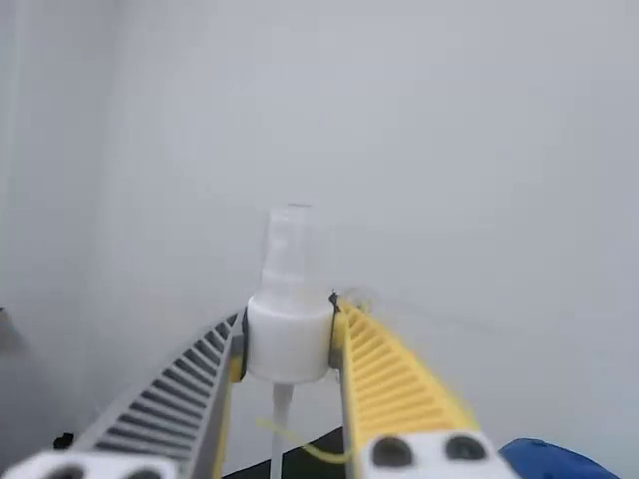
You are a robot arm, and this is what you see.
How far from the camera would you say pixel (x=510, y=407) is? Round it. 59 cm
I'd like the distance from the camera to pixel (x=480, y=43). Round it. 63 cm
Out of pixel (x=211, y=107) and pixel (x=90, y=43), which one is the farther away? pixel (x=90, y=43)
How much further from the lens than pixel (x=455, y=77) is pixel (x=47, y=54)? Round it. 60 cm
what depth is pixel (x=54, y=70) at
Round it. 126 cm
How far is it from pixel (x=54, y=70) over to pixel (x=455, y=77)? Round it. 112 cm
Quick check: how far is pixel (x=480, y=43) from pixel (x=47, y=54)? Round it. 116 cm
